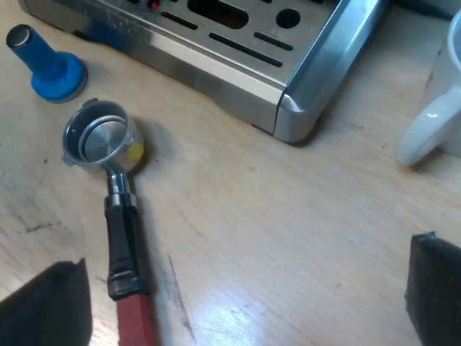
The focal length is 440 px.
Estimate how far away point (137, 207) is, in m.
0.363
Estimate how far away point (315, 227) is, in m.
0.345
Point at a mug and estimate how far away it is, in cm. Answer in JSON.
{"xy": [436, 127], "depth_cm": 27.7}
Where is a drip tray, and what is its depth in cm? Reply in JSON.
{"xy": [271, 60], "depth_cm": 33.8}
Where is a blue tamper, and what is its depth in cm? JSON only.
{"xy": [58, 81], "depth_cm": 40.8}
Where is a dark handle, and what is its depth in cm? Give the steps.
Position in the image: (128, 274)
Edges: (123, 206), (128, 295)
Span in pixels = √((128 − 123)² + (295 − 206)²) = 89 px
Actual span ≈ 7.0 cm
Depth = focal length × actual span ÷ span in pixels = 440 × 7.0 ÷ 89 = 34.6 cm
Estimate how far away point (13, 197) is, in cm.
39.6
